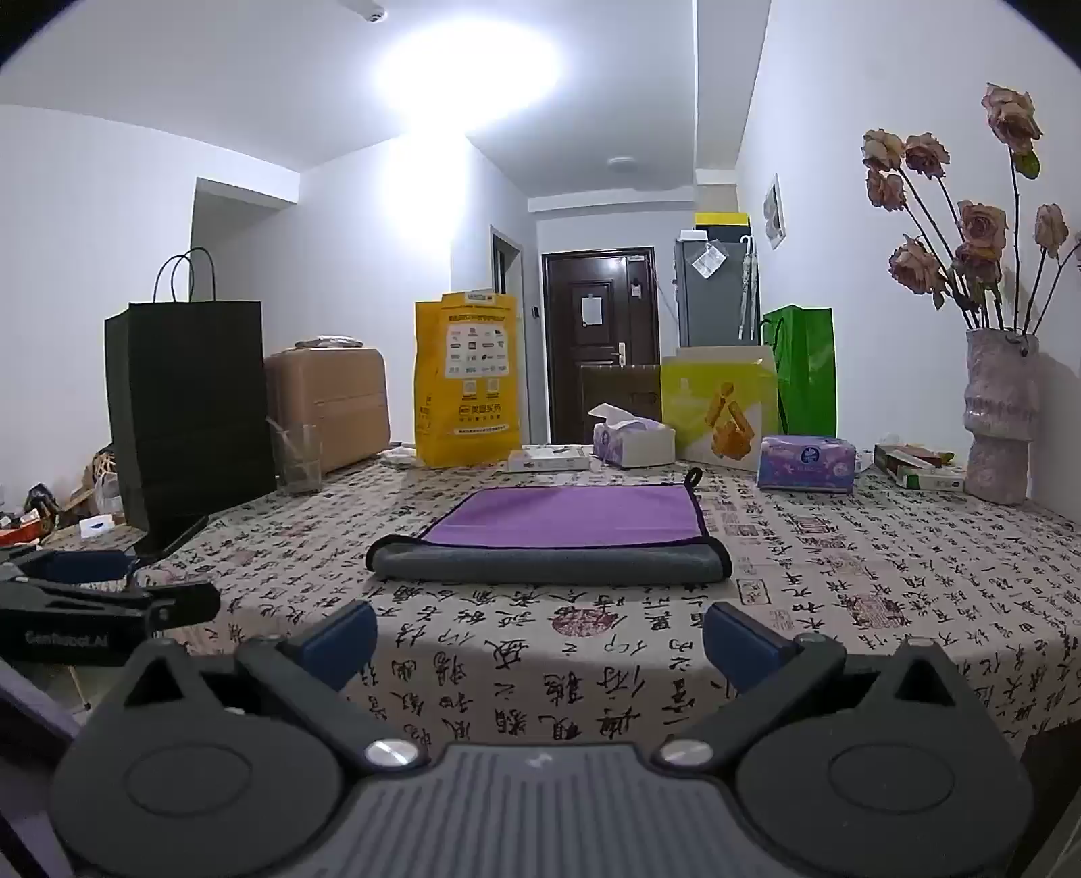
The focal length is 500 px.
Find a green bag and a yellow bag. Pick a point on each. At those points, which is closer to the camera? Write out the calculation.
Green bag: at (797, 333), depth ≈ 70.4 cm
Yellow bag: at (467, 354), depth ≈ 81.4 cm
Compare the depths: 70.4 < 81.4
Closer to the camera: green bag
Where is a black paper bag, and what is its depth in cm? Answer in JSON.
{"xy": [186, 385], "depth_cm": 57.0}
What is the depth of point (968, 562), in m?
0.328
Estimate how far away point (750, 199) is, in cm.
277.8
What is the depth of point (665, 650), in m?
0.279
